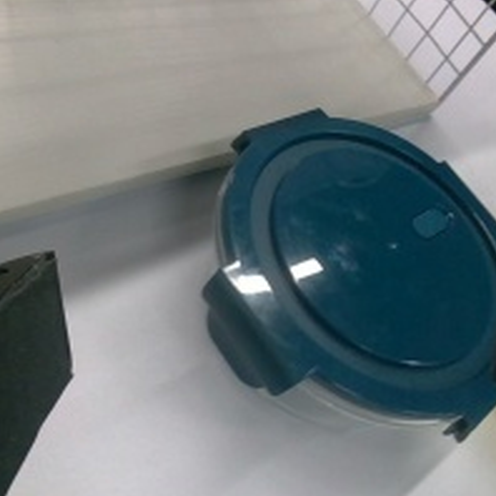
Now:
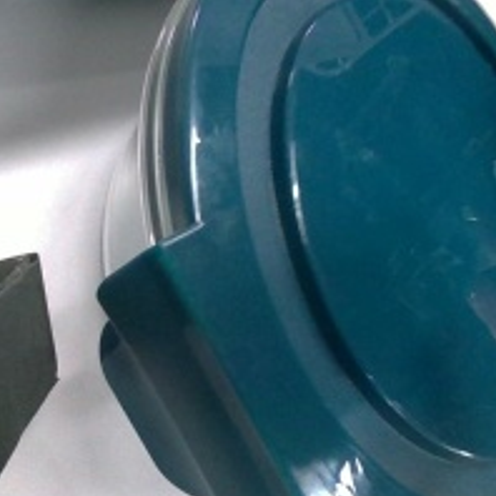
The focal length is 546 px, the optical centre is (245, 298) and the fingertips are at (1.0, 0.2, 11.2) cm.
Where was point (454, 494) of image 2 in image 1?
[395, 380]
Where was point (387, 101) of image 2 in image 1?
[339, 202]
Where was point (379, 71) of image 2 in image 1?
[335, 188]
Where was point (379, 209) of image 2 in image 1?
[331, 249]
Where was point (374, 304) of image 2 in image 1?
[326, 291]
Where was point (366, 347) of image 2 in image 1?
[332, 314]
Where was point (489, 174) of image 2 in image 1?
[409, 225]
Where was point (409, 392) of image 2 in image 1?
[361, 334]
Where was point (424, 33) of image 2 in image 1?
[369, 165]
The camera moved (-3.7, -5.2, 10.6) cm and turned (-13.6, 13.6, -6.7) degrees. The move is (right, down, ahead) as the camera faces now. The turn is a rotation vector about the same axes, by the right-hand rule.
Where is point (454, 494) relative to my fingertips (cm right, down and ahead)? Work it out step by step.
Same point in image 1: (395, 380)
Lens distortion: small
Corrected for the turn = (395, 380) rotated by (13.6, -13.6, 6.7) degrees = (258, 258)
Parallax in y = 258 - 494 = -236 px
Pixels from centre = 258 - 298 = -40 px
Depth = (focal length * move down - pixels from centre * move ahead) / parallax = (546 * (-5.2) - (-40) * 10.6) / (-236) = (-2839.2 - (-424)) / (-236) = -2415.2 / (-236) = 10.2 cm
Right of the camera = (x - centre x) * depth / focal length = (454 - 245) * 10.2 / 546 = 3.9 cm
Down from the camera = (y - centre y) * depth / focal length = (494 - 298) * 10.2 / 546 = 3.7 cm
Offset = (right, down, depth) - fingertips = (3.9, 3.7, 10.2) - (1.0, 0.2, 11.2) = (2.9, 3.5, -1.0) cm
Between the fingers? no
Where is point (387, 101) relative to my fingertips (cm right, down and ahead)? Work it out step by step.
Same point in image 1: (339, 202)
Lens distortion: small
Corrected for the turn = (339, 202) rotated by (13.6, -13.6, 6.7) degrees = (229, 67)
Parallax in x = 229 - 387 = -158 px
Pixels from centre = 229 - 245 = -16 px
Depth = (focal length * move right - pixels from centre * move ahead) / parallax = (546 * (-3.7) - (-16) * 10.6) / (-158) = (-2020.2 - (-169.6)) / (-158) = -1850.6 / (-158) = 11.7 cm
Right of the camera = (x - centre x) * depth / focal length = (387 - 245) * 11.7 / 546 = 3.0 cm
Down from the camera = (y - centre y) * depth / focal length = (101 - 298) * 11.7 / 546 = -4.2 cm
Offset = (right, down, depth) - fingertips = (3.0, -4.2, 11.7) - (1.0, 0.2, 11.2) = (2.0, -4.4, 0.5) cm
Between the fingers? no
